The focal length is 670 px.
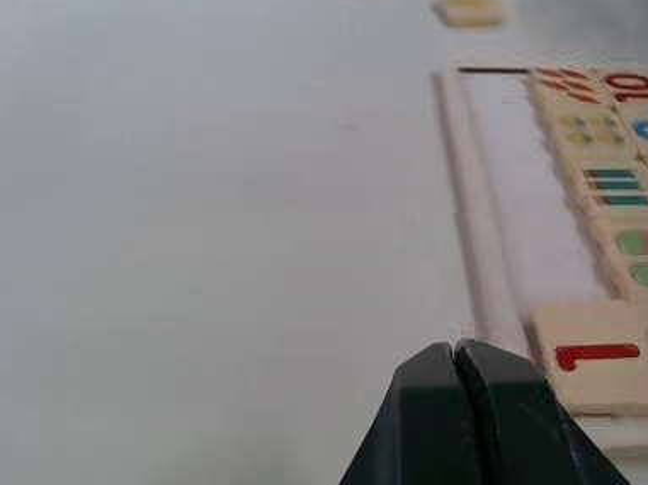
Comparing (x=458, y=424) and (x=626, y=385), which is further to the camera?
(x=626, y=385)

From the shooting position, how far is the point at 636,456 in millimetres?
146

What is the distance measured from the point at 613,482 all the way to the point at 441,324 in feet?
0.39

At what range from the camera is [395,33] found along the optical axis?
0.34 m

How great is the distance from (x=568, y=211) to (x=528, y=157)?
0.04 m

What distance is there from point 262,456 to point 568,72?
219 millimetres

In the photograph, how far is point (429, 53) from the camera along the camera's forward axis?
0.32m

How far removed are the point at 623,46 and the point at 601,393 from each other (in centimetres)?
22.5

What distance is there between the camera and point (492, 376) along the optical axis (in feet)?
0.25

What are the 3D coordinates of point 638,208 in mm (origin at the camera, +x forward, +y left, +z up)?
(210, -102, 11)

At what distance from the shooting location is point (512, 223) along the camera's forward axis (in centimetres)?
21.3

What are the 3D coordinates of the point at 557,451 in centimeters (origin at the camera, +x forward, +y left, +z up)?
(6.5, -2.4, -2.1)

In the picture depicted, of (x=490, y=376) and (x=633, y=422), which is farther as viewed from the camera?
(x=633, y=422)

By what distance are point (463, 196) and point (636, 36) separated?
173 mm

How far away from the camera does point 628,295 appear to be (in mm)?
180

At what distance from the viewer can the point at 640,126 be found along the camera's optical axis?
9.85 inches

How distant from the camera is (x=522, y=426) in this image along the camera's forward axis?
0.224 ft

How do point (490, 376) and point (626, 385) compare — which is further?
point (626, 385)

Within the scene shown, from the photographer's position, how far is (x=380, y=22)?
0.35 meters

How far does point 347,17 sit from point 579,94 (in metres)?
0.13

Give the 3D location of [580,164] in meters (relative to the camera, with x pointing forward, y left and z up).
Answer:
(0.232, -0.091, 0.028)
